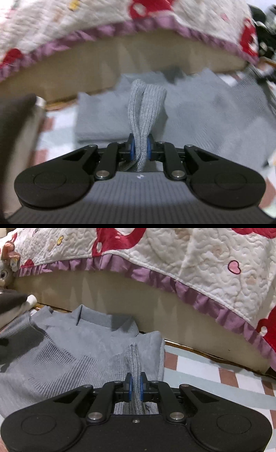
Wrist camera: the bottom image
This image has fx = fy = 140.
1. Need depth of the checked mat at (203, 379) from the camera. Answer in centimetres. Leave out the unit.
31.8
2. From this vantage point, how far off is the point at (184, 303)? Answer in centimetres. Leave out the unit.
36.9
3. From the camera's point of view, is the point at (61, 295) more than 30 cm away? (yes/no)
yes
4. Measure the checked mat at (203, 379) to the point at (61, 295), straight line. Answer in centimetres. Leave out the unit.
61.1
